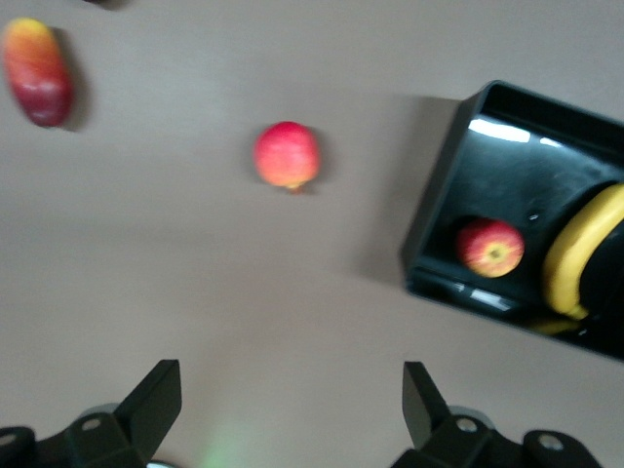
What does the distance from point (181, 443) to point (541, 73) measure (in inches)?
29.90

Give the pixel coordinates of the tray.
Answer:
(441, 210)

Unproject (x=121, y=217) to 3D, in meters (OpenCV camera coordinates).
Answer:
(-0.274, -0.029, 0.531)

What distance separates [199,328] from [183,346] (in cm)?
4.3

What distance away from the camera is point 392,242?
52.1 centimetres

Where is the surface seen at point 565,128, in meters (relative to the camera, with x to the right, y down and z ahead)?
(0.297, -0.130, 0.443)

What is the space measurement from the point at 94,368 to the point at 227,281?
0.275m

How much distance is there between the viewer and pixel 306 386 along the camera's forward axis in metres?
0.588

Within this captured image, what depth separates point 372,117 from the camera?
478 millimetres

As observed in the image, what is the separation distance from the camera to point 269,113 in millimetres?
483

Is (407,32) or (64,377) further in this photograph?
(64,377)

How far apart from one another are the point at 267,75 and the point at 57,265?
1.361ft

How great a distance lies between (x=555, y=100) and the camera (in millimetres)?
370

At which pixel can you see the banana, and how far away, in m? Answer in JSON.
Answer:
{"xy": [580, 253], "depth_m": 0.468}

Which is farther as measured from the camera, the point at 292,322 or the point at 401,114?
the point at 292,322

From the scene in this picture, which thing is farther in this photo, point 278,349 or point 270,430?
point 270,430

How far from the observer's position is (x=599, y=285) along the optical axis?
52.0cm

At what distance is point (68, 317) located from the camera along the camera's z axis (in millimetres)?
578

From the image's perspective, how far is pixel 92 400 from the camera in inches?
24.29

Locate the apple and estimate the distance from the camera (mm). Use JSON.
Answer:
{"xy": [492, 247], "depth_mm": 445}
